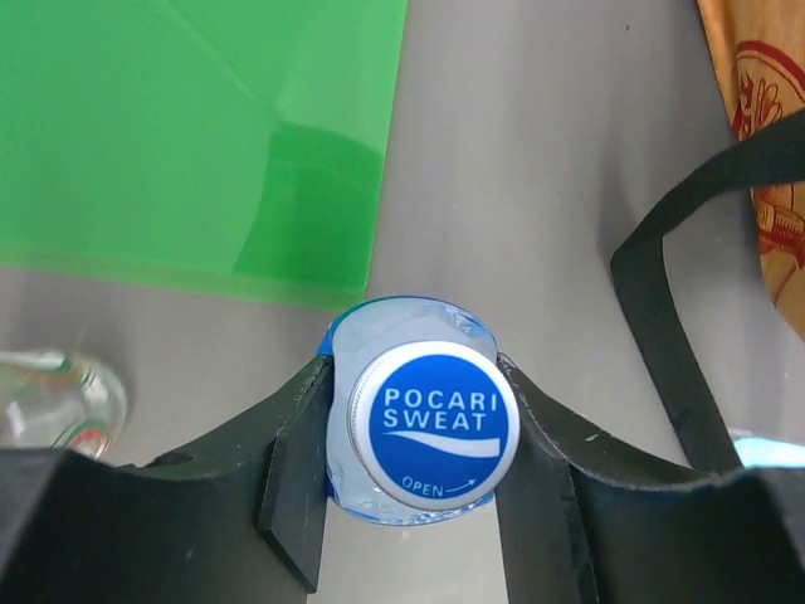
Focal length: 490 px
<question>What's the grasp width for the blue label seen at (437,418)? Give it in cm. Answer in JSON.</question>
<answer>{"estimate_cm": 2.8}</answer>
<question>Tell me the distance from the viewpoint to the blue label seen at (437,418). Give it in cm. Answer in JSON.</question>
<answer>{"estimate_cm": 9.8}</answer>
